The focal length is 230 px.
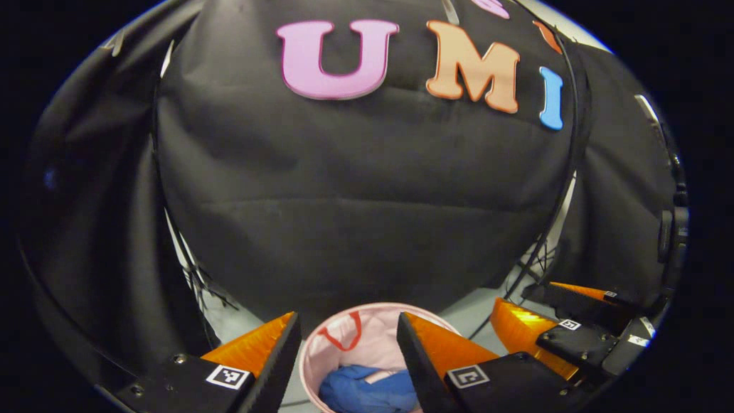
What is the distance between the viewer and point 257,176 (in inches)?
20.23

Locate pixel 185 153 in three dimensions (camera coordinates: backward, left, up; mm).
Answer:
(-431, 457, 168)

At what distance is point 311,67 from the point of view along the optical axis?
1.413 feet

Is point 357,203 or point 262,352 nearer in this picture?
point 262,352

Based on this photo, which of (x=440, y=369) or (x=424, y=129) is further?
(x=424, y=129)

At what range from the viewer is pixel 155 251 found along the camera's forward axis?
1.292 ft

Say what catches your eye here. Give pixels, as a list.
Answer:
- round pink laundry hamper [385,321]
- crumpled blue garment [367,393]

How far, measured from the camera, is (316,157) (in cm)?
52.8

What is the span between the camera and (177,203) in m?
0.48

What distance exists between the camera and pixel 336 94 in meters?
0.47

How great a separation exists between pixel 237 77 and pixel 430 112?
484 mm

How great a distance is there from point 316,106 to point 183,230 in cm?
55.9

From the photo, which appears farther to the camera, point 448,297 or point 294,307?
point 448,297

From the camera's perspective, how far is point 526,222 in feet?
2.47

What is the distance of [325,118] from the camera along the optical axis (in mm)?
491

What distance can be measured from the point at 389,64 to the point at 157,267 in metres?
0.84

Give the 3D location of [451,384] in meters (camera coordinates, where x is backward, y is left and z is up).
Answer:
(-0.060, -0.038, -0.081)

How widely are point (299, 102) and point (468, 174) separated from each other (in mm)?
499
